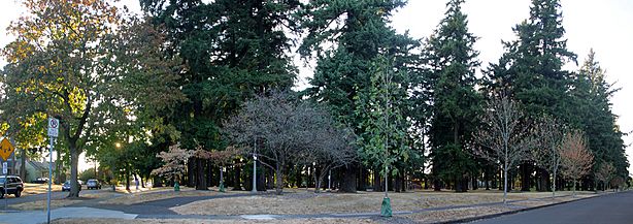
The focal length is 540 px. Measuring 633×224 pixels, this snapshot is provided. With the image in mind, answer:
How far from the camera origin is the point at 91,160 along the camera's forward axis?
5506cm

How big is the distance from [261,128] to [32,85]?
40.5ft

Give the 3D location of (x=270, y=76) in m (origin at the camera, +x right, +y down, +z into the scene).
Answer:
(-3.13, -2.39, 36.56)

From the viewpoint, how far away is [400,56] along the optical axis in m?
38.9

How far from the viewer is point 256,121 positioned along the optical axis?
30531mm

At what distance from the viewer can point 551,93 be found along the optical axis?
2191 inches

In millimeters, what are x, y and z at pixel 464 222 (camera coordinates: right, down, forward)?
(5293, 3947, 19188)

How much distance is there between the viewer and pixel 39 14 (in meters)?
28.9

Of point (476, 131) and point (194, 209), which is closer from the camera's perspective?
point (194, 209)

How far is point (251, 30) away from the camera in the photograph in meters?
39.4

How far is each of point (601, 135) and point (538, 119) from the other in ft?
79.2

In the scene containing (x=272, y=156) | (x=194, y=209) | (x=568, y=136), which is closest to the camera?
(x=194, y=209)

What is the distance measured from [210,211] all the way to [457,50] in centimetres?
3787

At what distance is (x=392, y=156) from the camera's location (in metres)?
22.5

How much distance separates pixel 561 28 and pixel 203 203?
4957 centimetres

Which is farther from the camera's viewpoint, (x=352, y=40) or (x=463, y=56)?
(x=463, y=56)

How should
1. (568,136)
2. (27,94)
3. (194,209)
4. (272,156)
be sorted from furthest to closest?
(568,136) > (272,156) > (27,94) > (194,209)

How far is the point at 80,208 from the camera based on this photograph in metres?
23.2

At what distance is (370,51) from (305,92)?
534 cm

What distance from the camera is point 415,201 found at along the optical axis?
2745cm

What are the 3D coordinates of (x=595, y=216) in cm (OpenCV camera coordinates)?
(1159, 433, 2228)

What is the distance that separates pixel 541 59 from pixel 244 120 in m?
39.3

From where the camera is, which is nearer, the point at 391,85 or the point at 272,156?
the point at 391,85
